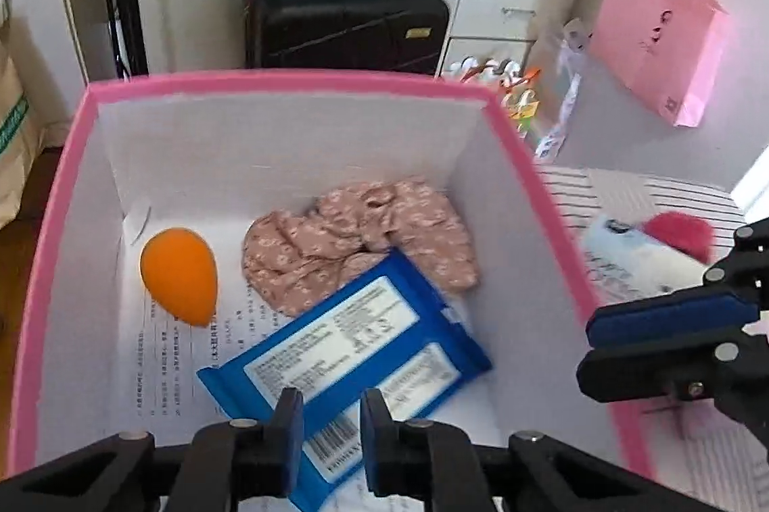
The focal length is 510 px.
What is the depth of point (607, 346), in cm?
13.2
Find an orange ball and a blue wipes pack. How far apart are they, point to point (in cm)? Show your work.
Orange ball: pixel (176, 259), depth ≈ 24.5 cm
Blue wipes pack: pixel (386, 331), depth ≈ 25.4 cm
Gap in the image plane ≈ 11.2 cm
Depth gap = 25.4 - 24.5 = 0.9 cm
Distance = √(gap in the image plane² + depth gap²) = √(11.2² + 0.9²) = 11.2 cm
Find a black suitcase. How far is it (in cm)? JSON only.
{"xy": [390, 26], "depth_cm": 77.7}
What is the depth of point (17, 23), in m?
0.849
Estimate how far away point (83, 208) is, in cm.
20.1
